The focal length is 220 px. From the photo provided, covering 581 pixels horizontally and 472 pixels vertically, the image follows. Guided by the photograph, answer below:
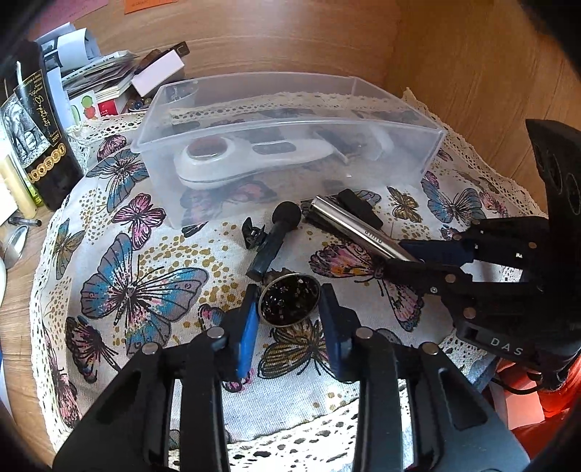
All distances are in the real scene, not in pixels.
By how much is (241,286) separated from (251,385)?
0.192 feet

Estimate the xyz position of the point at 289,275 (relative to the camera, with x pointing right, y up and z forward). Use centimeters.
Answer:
(-0.1, -2.0, 11.0)

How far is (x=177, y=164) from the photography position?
108mm

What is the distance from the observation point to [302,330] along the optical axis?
0.377 ft

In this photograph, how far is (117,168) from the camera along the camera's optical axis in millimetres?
174

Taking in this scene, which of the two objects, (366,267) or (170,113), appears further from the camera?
(170,113)

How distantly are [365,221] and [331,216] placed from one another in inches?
1.22

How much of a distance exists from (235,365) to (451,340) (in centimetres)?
14.0

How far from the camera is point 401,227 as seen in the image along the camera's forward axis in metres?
0.18

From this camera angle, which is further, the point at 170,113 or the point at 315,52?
the point at 315,52

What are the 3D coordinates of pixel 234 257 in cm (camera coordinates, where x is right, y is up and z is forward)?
(-3.6, -1.5, 13.9)

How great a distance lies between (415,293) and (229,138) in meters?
0.15

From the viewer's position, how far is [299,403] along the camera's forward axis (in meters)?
0.09

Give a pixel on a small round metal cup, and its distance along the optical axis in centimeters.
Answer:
(289,304), 11.2 centimeters

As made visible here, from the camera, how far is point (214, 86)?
0.20 metres

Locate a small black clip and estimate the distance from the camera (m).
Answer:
(252,232), 0.137 m

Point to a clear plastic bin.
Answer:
(429, 145)

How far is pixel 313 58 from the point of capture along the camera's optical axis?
319mm

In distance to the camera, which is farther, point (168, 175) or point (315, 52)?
point (315, 52)

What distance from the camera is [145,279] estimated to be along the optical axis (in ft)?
0.39
